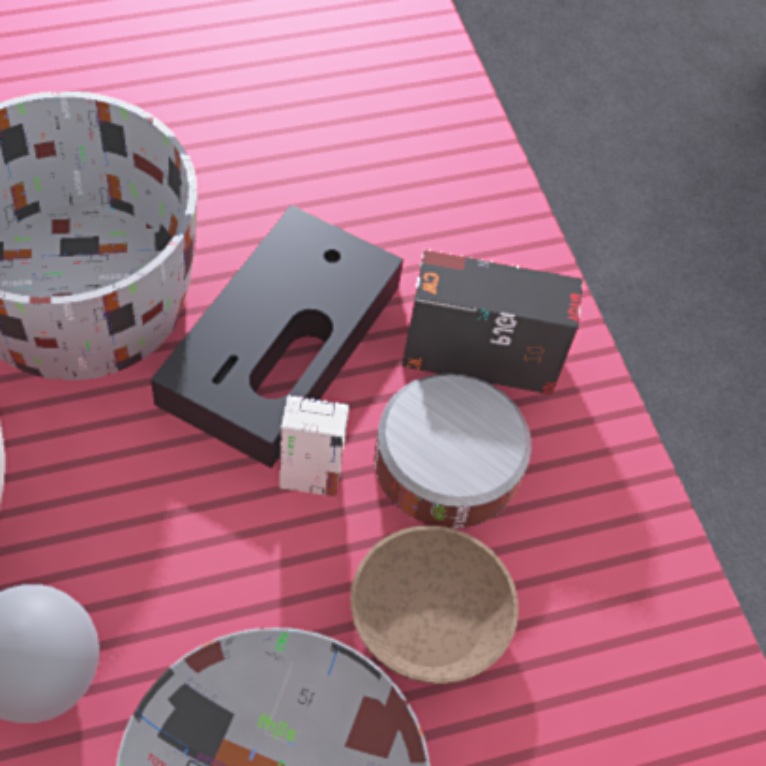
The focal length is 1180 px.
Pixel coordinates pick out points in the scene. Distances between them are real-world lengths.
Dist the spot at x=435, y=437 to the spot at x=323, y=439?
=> 0.071 m
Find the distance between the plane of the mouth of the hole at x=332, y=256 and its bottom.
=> 0.008 m
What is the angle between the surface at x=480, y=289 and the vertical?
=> 90°
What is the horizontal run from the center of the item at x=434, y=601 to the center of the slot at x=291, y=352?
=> 0.169 m
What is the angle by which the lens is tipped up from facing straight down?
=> 34°
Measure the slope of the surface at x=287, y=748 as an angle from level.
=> 0°
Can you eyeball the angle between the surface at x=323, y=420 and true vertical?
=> 90°
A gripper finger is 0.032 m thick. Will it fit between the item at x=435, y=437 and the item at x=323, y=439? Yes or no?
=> no
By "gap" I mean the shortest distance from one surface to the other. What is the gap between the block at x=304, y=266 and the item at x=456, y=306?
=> 0.018 m
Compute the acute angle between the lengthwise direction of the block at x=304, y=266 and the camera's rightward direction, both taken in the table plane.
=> 61°
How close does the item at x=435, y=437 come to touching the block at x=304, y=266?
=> 0.042 m
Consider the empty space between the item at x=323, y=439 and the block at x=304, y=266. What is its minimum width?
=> 0.003 m
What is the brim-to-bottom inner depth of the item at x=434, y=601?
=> 0.019 m
